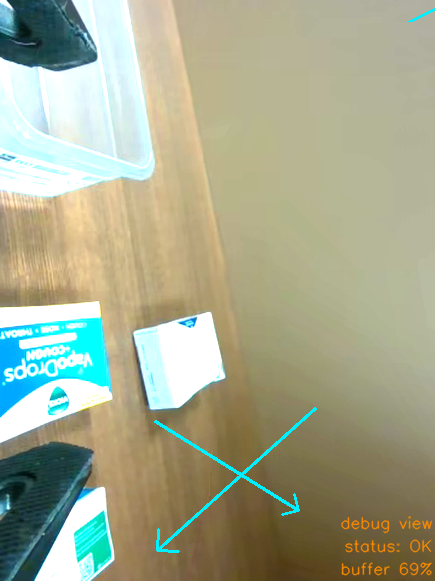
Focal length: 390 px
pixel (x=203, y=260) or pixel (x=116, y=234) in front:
Pixel (x=116, y=234).
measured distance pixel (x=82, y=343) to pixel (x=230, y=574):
0.379 m.
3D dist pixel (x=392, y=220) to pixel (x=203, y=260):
0.267 m.
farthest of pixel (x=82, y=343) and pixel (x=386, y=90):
Pixel (x=386, y=90).
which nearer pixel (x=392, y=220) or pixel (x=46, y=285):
Pixel (x=46, y=285).
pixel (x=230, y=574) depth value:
0.496 m.
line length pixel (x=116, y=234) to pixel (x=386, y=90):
0.408 m.
